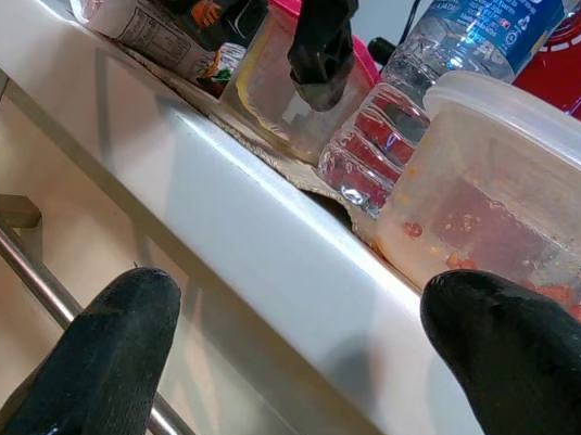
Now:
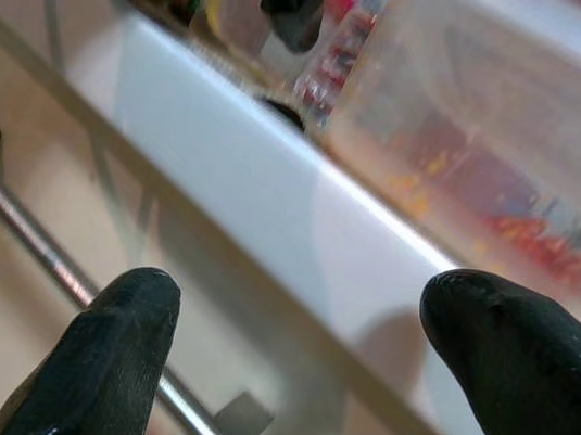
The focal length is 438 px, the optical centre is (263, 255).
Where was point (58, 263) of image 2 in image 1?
hidden
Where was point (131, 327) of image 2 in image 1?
on the gripper
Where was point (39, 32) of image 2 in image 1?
[85, 127]
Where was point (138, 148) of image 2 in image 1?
[186, 242]
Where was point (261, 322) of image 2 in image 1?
[313, 418]
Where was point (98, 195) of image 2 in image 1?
hidden
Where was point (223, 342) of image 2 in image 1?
out of view
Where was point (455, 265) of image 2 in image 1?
hidden
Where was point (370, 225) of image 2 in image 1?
hidden
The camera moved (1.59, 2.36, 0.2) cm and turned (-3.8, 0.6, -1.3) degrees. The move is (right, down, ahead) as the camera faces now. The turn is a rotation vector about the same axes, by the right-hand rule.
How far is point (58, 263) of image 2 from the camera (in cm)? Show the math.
Same point in image 1: hidden, so can't triangulate
Depth by eye ≈ 18.0 cm
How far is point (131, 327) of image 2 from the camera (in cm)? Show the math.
Same point in image 1: it moves with the camera, so can't triangulate
Depth by eye ≈ 7.3 cm
